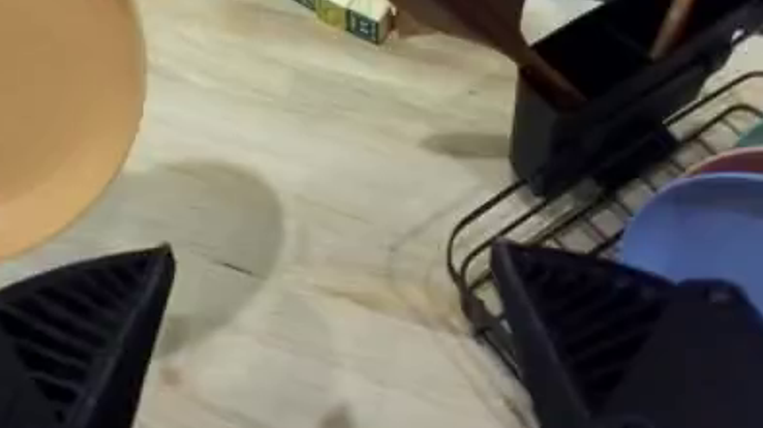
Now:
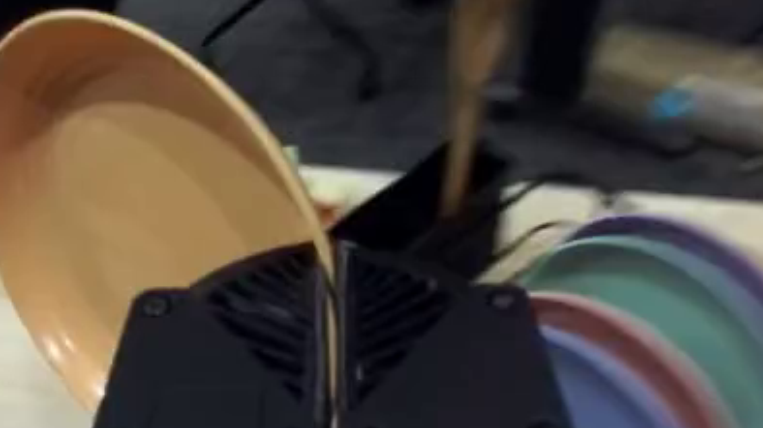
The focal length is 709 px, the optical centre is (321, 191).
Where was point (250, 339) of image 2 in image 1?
on the gripper
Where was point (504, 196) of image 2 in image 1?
[732, 38]
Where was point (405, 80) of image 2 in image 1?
out of view
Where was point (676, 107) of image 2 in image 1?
out of view
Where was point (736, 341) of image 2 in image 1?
out of view
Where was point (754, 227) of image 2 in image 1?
out of view
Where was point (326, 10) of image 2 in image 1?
out of view
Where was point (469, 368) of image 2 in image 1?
on the gripper
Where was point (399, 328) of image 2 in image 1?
on the gripper
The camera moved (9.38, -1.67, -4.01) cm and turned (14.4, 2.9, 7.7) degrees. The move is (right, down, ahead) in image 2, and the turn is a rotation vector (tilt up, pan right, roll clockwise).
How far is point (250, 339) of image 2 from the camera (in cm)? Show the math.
Same point in image 1: it moves with the camera, so can't triangulate
Depth: about 15.6 cm
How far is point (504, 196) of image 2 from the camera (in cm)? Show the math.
Same point in image 1: (732, 38)
Lens distortion: small
With the camera's turn undone = (732, 38) rotated by (-14.4, -2.9, -7.7) degrees = (663, 172)
Shift in x = 663 - 504 = 159 px
Pixels from centre = 663 - 321 = 342 px
Depth = (focal length * move right - pixels from centre * move ahead) / shift = (709 * 9.38 - 342 * (-4.01)) / 159 = (6650.42 - (-1371.42)) / 159 = 8021.84 / 159 = 50.5 cm
